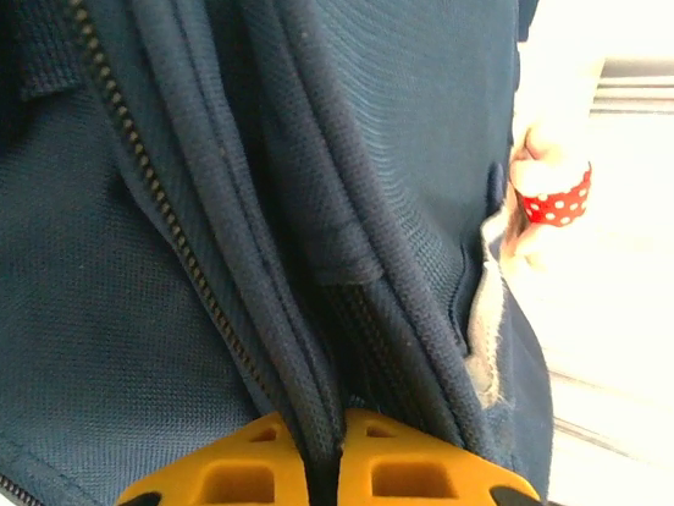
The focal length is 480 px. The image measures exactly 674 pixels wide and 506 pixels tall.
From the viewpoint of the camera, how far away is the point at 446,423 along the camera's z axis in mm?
76

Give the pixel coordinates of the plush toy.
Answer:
(551,194)

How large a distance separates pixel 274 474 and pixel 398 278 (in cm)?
3.4

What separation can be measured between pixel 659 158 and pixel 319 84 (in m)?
0.85

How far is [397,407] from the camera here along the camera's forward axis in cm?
8.1

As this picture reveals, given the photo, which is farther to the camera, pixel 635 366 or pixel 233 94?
pixel 635 366

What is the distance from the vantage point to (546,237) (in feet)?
1.77

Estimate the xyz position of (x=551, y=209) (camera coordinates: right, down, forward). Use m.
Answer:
(0.229, -0.046, 0.521)

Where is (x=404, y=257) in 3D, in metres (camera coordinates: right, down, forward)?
(0.010, 0.001, 0.071)

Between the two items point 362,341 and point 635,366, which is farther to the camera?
point 635,366

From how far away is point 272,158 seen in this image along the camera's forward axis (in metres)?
0.07

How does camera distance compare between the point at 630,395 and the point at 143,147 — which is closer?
the point at 143,147

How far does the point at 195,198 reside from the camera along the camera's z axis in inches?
2.47

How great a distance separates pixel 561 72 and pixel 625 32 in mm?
231

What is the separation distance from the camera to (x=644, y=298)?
2.288 ft

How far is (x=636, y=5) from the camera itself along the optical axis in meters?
0.68

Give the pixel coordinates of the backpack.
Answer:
(77, 213)

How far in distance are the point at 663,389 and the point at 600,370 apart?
0.08m

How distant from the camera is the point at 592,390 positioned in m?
0.69
